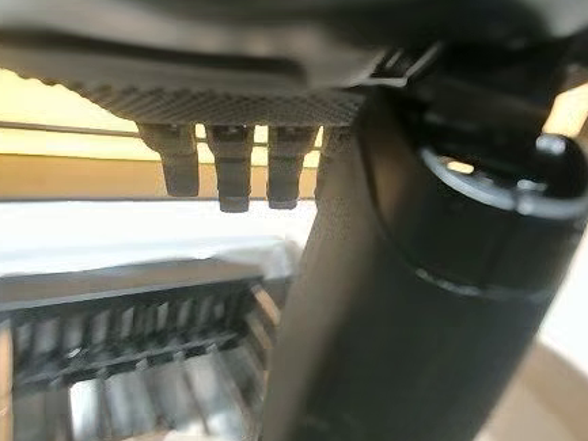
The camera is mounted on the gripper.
farther from lens, the point at [265, 428] or the point at [387, 327]: point at [265, 428]
the point at [284, 124] depth value (inches): 3.1
spatial distance the point at [265, 428] to the point at [397, 381] (inches): 1.3
lens-to-point at [397, 381] distance (inches): 2.5
depth reading for the point at [428, 350] (inches): 2.4
